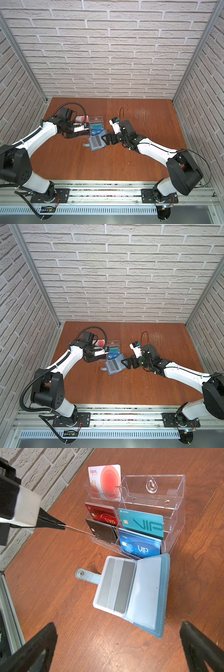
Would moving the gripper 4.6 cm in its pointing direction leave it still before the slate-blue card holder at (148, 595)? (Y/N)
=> Y
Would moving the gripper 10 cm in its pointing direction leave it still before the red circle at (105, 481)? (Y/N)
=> Y
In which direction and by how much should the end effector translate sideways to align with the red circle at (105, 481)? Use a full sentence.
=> Laterally, the red circle at (105, 481) lies away from the gripper tips by 2.2 cm to the left.
